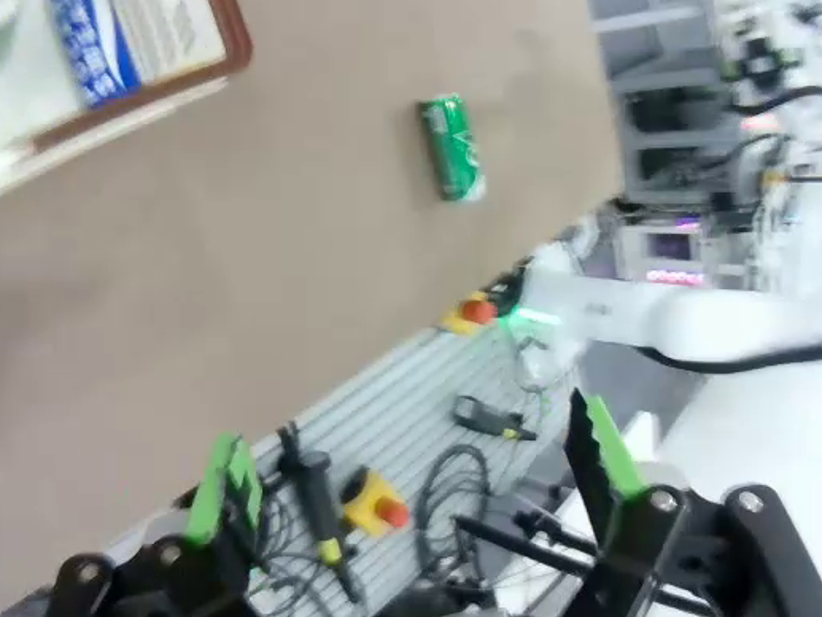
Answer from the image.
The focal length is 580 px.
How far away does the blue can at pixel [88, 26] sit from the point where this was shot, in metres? The blue can at pixel [88, 26] sits about 0.407 metres away.
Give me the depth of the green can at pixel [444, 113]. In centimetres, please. 66.7 centimetres from the camera.
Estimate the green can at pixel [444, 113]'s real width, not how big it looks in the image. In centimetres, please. That'd be about 5.3 centimetres.
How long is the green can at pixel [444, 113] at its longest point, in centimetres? About 13.1 centimetres.
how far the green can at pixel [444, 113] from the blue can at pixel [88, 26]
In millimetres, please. Close to 413 millimetres.
